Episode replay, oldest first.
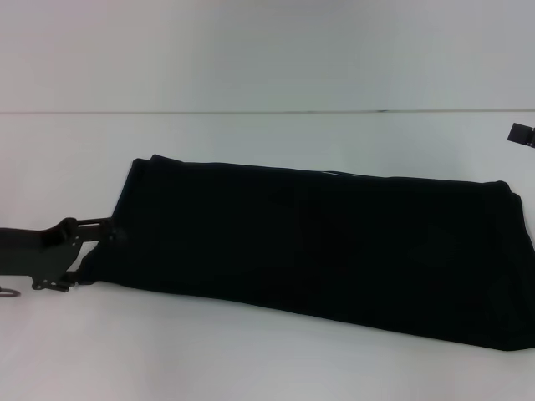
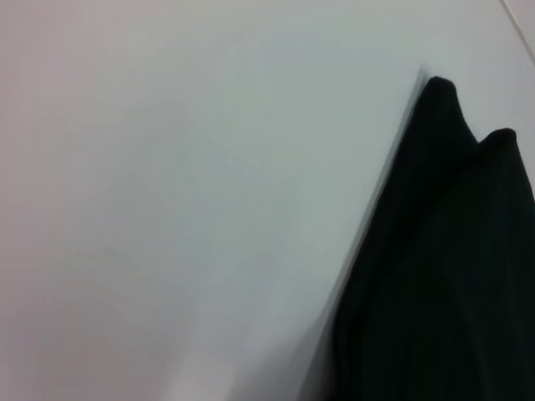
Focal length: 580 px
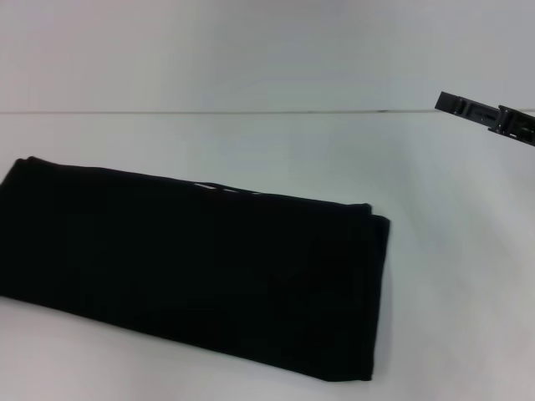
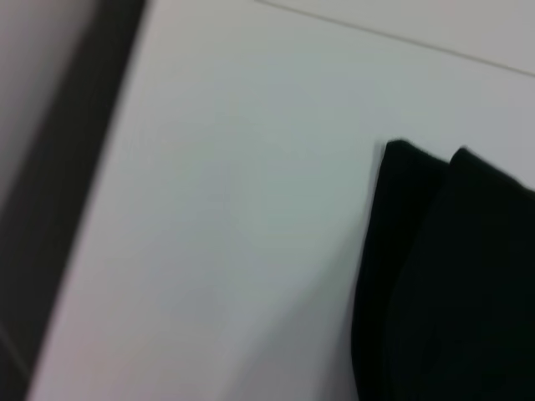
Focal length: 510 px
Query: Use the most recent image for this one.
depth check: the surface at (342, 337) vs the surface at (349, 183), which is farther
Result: The surface at (349, 183).
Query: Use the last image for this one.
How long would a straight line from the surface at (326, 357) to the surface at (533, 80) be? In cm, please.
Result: 28.4 centimeters.
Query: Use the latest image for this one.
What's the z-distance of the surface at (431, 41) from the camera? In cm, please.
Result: 38.2 centimeters.
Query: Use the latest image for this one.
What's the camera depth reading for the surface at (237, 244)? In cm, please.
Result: 25.6 centimeters.
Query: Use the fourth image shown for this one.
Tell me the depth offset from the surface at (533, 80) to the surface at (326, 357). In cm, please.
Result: -15.1 centimeters.
